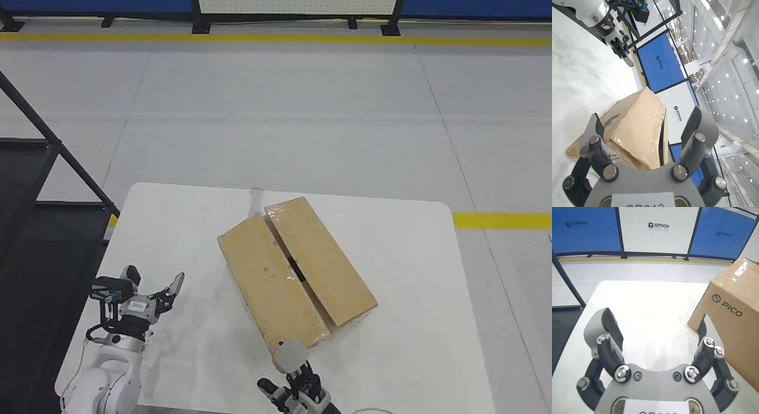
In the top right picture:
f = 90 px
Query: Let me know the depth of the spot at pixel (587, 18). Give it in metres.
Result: It's 0.189 m away.
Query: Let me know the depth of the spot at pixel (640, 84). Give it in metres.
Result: It's 2.555 m away.
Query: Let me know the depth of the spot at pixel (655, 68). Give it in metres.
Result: It's 2.779 m away.
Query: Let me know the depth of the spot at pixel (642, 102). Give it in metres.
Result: It's 0.305 m away.
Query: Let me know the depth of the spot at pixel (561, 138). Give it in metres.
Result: It's 0.207 m away.
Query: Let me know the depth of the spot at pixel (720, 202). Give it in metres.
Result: It's 2.222 m away.
